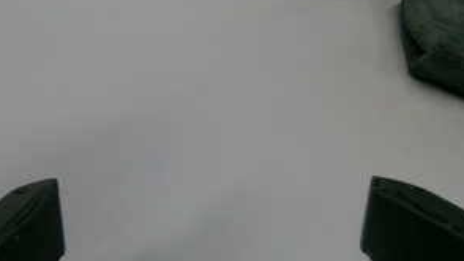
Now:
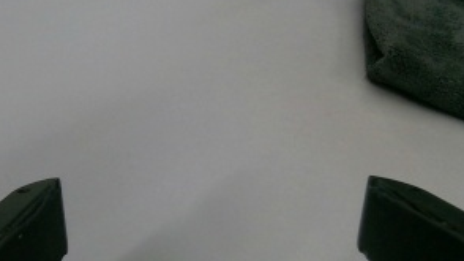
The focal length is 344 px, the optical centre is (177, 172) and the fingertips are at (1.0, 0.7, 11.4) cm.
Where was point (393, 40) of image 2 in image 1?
[437, 37]
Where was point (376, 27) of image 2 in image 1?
[417, 29]
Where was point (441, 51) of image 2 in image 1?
out of view
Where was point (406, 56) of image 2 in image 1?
[449, 51]
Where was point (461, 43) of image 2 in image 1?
out of view
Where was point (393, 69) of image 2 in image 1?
[437, 63]
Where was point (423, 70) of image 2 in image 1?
out of view
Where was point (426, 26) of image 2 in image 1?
[463, 28]
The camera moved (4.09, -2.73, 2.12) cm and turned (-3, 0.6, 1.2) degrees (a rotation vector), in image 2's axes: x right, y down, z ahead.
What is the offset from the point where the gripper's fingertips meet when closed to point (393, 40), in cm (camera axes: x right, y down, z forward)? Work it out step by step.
Same point in image 1: (437, 37)
Lens distortion: small
With the camera's turn undone = (437, 37) rotated by (3, -0.6, -1.2) degrees = (434, 11)
Shift in x = 434 - 393 = 41 px
Pixels from centre = 434 - 177 = 257 px
Depth = (focal length * move right - pixels from centre * move ahead) / shift = (344 * 4.09 - 257 * 2.12) / 41 = (1406.96 - 544.84) / 41 = 862.12 / 41 = 21.0 cm
Right of the camera: about 13.3 cm
Down from the camera: about -8.2 cm
Offset = (right, down, depth) - fingertips = (13.3, -8.2, 21.0) - (1.0, 0.7, 11.4) = (12.3, -8.9, 9.6) cm
Would closing now pinch that exact spot? no
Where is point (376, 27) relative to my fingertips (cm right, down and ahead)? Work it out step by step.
Same point in image 1: (417, 29)
Lens distortion: small
With the camera's turn undone = (417, 29) rotated by (3, -0.6, -1.2) degrees = (414, 3)
Shift in x = 414 - 376 = 38 px
Pixels from centre = 414 - 177 = 237 px
Depth = (focal length * move right - pixels from centre * move ahead) / shift = (344 * 4.09 - 237 * 2.12) / 38 = (1406.96 - 502.44) / 38 = 904.52 / 38 = 23.8 cm
Right of the camera: about 13.9 cm
Down from the camera: about -10.2 cm
Offset = (right, down, depth) - fingertips = (13.9, -10.2, 23.8) - (1.0, 0.7, 11.4) = (12.9, -10.9, 12.4) cm
Would closing now pinch that exact spot? no
